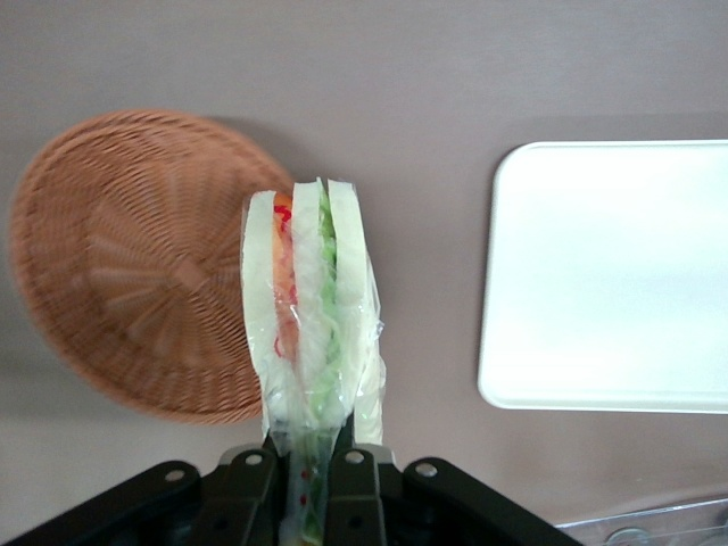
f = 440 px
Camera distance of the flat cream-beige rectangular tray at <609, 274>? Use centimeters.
40

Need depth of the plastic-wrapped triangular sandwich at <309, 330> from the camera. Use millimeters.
157

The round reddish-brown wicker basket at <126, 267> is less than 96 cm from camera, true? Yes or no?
yes

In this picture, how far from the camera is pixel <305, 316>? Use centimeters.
16

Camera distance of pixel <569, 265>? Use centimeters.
40

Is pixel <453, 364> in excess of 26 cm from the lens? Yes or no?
yes

